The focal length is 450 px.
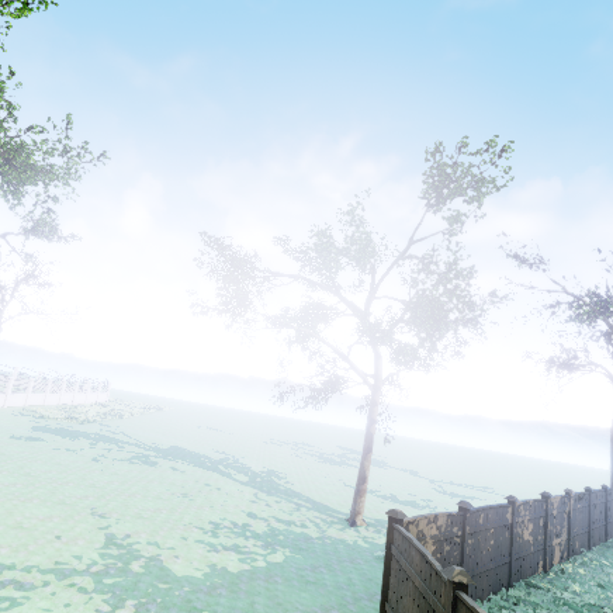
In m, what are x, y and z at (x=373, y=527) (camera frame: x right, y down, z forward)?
(2.52, 8.77, 18.29)

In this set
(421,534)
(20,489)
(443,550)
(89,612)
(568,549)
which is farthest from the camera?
(568,549)

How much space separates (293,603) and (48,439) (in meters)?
19.4

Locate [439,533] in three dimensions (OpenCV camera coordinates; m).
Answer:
(2.92, 5.12, 10.58)

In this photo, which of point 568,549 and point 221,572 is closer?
point 221,572

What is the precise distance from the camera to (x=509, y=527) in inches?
546

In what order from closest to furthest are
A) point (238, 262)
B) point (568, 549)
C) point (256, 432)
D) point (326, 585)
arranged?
point (326, 585) < point (568, 549) < point (238, 262) < point (256, 432)

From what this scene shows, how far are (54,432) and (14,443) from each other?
18.1ft

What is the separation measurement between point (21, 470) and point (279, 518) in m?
10.1

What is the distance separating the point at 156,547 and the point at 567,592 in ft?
39.0

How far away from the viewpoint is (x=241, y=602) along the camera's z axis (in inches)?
380

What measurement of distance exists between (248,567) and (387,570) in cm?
438

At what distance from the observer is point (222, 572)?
11.0 meters

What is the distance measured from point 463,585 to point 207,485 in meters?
15.6

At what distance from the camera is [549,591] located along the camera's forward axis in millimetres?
13990

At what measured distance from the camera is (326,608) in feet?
33.8

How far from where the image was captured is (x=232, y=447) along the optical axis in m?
34.6

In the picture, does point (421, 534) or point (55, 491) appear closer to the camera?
point (421, 534)

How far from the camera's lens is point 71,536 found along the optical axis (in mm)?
11259

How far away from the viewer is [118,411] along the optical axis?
148ft

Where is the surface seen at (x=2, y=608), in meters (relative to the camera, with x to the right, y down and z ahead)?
(-5.45, 5.39, 7.57)

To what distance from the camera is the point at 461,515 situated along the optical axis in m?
11.5

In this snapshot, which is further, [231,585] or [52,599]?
[231,585]
